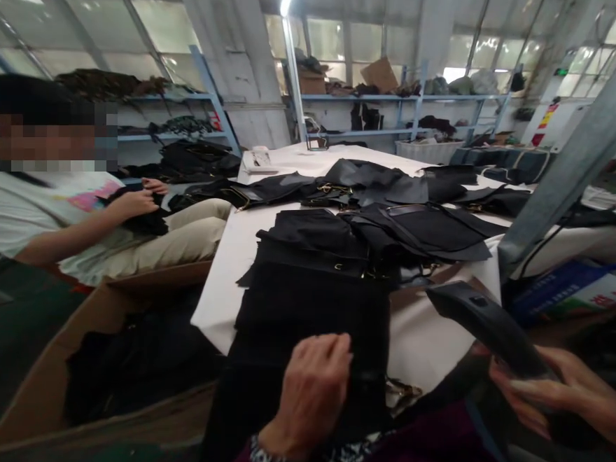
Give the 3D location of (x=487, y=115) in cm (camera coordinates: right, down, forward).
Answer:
(347.1, -301.1, 358.7)

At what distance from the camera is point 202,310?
0.44 m

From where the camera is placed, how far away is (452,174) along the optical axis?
3.135 ft

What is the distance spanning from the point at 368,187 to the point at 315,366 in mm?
692

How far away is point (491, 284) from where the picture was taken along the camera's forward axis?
0.37 metres

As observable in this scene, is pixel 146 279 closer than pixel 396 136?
Yes

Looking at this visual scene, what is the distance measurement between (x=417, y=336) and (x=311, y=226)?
14.52 inches

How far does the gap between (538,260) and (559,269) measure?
0.616 ft

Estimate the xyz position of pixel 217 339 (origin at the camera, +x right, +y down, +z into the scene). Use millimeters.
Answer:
(-142, 236, 397)

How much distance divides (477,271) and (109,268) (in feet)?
3.96

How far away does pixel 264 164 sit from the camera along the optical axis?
152.9cm

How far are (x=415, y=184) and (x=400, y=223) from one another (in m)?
0.37

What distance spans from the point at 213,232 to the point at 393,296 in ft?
2.46

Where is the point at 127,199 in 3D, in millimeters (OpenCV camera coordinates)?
(-528, -127, 808)

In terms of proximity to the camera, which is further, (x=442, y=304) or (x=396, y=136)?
(x=396, y=136)

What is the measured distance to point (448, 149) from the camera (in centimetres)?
292.1

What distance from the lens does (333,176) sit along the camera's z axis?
3.055 ft

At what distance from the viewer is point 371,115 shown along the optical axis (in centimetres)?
337.4

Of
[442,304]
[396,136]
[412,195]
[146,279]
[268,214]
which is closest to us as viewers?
[442,304]

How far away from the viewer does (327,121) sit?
3680mm

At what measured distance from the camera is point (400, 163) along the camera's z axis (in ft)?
4.40

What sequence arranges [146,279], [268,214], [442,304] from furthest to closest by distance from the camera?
[146,279] > [268,214] > [442,304]
